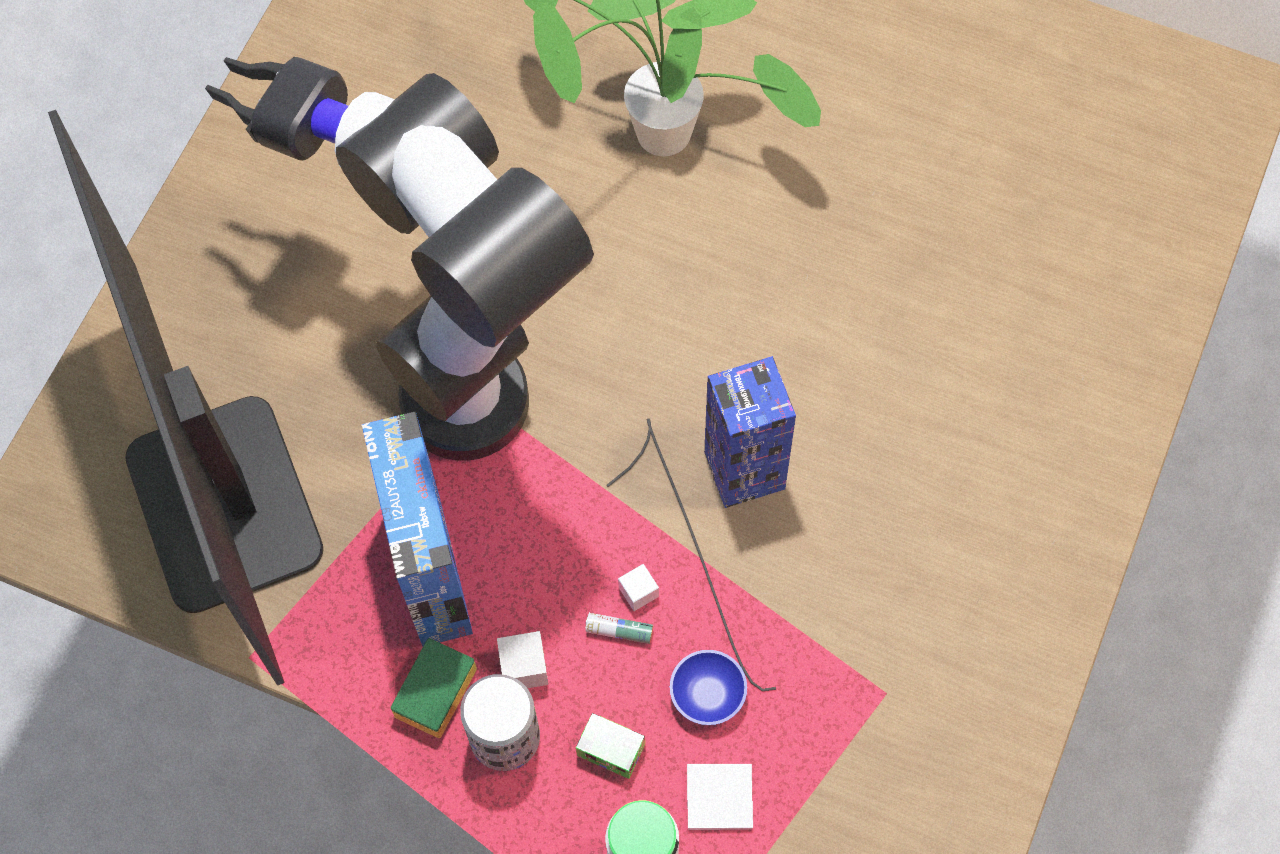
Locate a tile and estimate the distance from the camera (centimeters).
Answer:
(719,797), 208.6 centimeters

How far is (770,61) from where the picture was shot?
2.234m

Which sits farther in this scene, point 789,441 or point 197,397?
point 789,441

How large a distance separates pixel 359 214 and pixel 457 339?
0.487m

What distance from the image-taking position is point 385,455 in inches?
79.02

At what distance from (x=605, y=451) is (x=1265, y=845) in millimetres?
1259

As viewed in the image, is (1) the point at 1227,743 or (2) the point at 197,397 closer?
(2) the point at 197,397

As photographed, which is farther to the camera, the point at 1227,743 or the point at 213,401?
the point at 1227,743

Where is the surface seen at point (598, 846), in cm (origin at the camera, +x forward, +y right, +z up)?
(207.7, -4.2, -42.9)

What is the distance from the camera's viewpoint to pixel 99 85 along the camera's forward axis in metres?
3.413

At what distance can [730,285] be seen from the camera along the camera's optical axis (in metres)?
2.331

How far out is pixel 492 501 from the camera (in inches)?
87.74

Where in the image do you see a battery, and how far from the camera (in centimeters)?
(619, 628), 214.8 centimeters

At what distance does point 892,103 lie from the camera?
242.4 centimetres

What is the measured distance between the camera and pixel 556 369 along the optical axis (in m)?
2.291

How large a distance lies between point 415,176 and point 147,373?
0.305 metres

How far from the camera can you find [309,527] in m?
2.209

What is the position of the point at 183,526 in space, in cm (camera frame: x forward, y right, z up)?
(221.1, -49.7, -10.8)

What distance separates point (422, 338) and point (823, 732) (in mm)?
584
